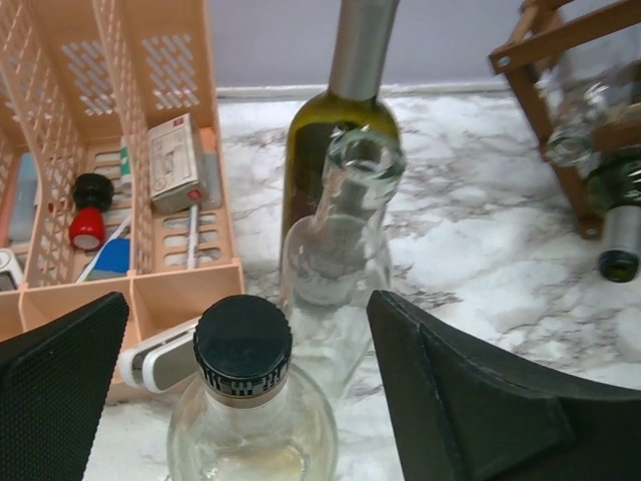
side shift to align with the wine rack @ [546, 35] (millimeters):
247 to the right
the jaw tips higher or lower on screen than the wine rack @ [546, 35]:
lower
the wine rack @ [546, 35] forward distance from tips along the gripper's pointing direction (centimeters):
29.0
